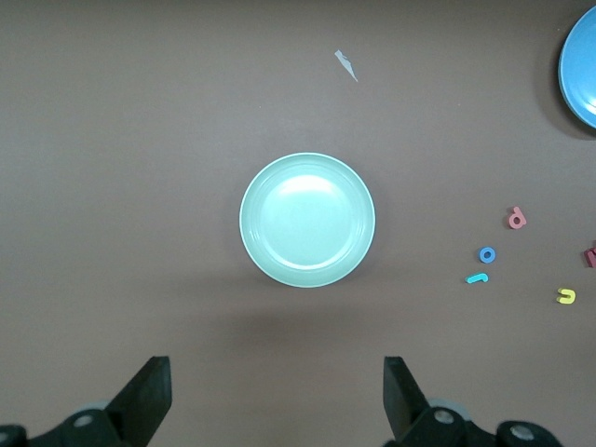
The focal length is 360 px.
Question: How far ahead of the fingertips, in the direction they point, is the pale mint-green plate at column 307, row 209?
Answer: 38.8 centimeters

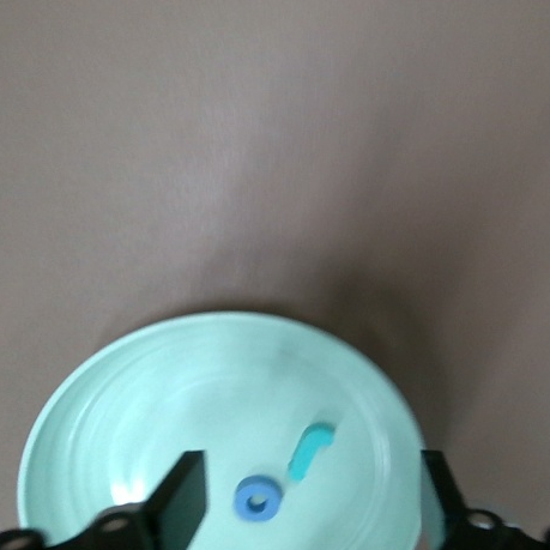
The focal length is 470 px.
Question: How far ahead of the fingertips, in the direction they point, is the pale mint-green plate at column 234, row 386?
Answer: 7.3 centimeters

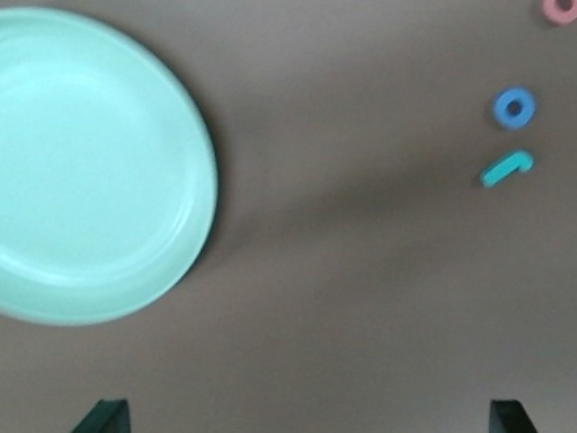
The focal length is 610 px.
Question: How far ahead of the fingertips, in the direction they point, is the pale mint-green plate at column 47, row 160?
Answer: 22.3 centimeters

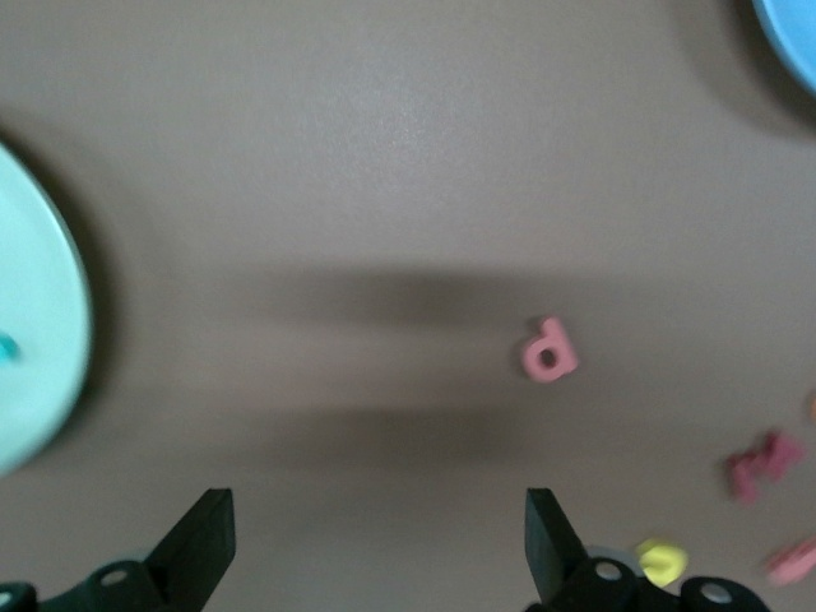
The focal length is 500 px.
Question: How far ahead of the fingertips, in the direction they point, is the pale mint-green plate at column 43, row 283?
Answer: 8.8 centimeters

